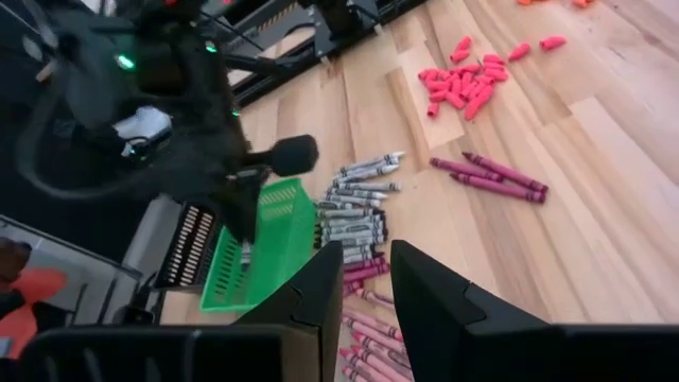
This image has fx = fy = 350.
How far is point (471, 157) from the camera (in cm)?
35.6
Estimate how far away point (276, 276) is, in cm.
41.1
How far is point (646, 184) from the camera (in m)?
0.27
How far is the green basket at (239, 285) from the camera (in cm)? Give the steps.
Actual size ≈ 16.8 cm
Edges: (200, 306), (311, 200)
Size in pixels = √((311 − 200)² + (306 − 200)²) = 153 px
Distance from the camera = focal length × actual size / size in pixels = 350 × 16.8 / 153 = 38.4 cm
